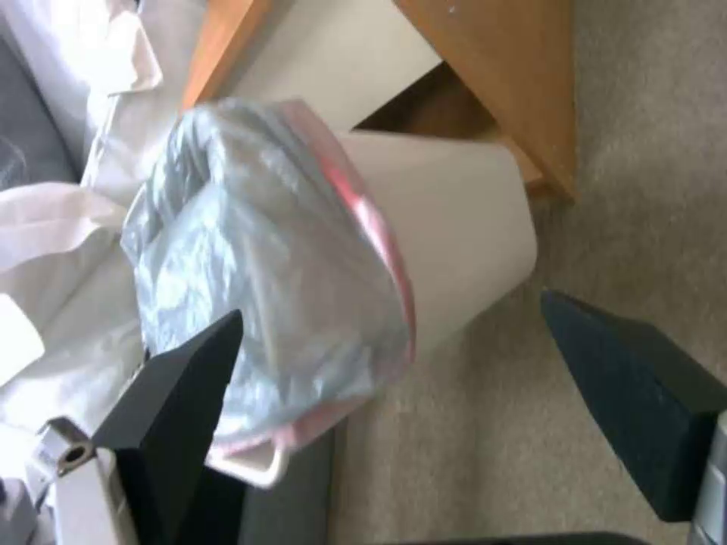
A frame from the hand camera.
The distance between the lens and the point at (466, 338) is 0.59 meters.
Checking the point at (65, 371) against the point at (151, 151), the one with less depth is the point at (65, 371).
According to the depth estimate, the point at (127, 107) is 0.59 meters from the camera.
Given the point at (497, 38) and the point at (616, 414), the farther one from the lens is the point at (497, 38).
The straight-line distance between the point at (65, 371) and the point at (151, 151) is 0.28 meters.
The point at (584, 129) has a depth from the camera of 0.52 meters.
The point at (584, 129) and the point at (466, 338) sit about 0.28 meters from each other.
